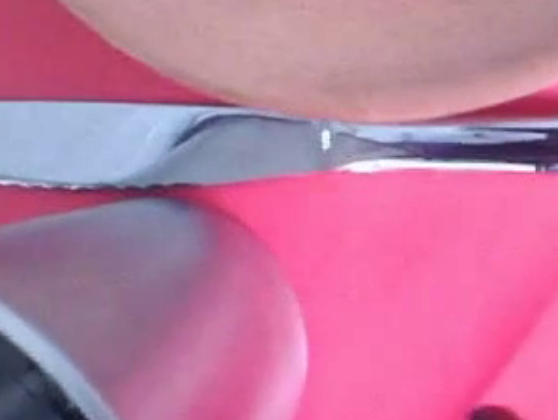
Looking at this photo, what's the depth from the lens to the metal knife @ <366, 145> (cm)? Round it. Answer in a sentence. Its depth is about 16cm.
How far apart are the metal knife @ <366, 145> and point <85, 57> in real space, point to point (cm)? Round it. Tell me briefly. Somewhere around 6cm.
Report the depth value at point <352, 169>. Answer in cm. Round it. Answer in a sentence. I'd estimate 16cm.
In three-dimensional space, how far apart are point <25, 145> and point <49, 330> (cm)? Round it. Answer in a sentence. It comes to 9cm.
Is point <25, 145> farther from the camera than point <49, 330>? Yep
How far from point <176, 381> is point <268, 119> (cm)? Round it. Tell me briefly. 7cm
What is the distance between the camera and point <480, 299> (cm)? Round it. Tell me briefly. 16cm.
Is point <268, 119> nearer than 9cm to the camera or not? Nope
